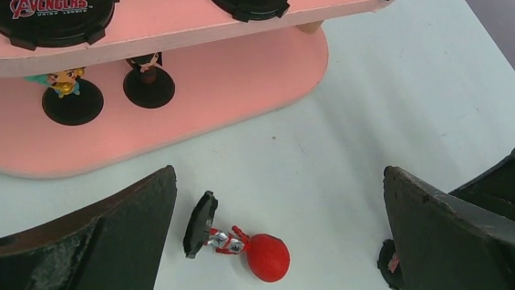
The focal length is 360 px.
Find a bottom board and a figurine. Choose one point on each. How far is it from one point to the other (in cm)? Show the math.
Bottom board: pixel (231, 80), depth ≈ 38.1 cm
Figurine: pixel (267, 253), depth ≈ 31.7 cm
Gap across the image ≈ 16.8 cm
Depth gap = 38.1 − 31.7 = 6.4 cm
Distance = √(gap across the image² + depth gap²) = √(16.8² + 6.4²) = 18.0 cm
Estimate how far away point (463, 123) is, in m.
0.54
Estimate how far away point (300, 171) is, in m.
0.40
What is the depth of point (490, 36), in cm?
74.1
